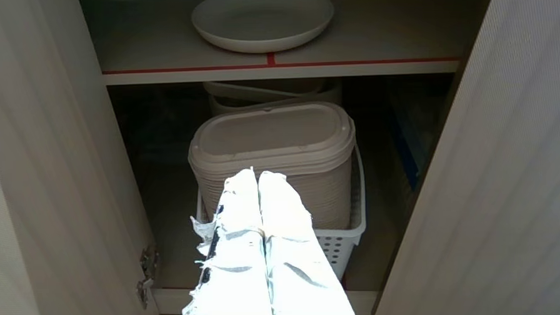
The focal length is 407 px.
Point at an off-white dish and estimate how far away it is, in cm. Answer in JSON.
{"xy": [261, 16], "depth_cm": 60.7}
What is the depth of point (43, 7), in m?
0.387
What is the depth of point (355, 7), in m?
0.600
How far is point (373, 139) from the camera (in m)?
0.901
